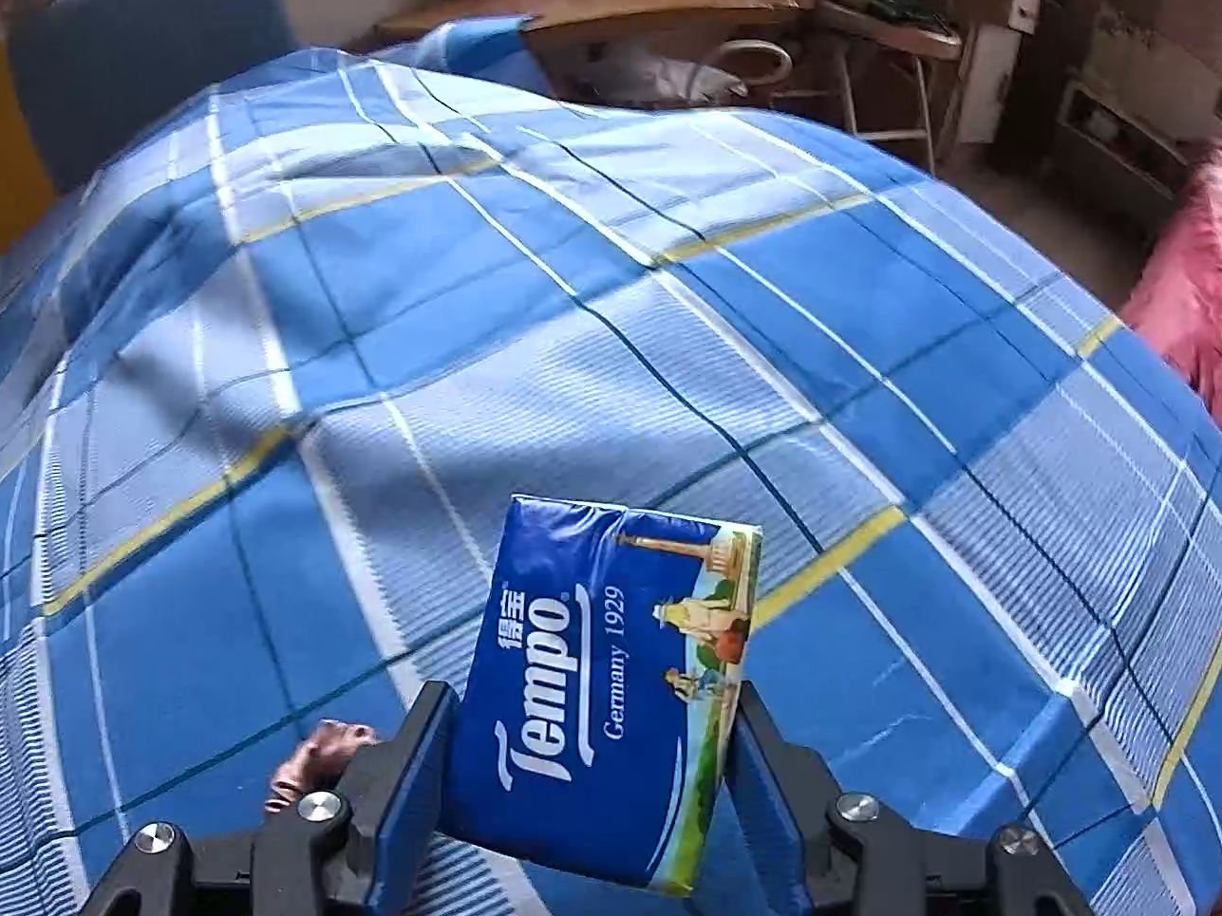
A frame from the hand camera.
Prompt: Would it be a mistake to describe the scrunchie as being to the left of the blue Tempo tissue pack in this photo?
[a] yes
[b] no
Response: b

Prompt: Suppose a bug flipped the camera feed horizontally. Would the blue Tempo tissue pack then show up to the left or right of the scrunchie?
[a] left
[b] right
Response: a

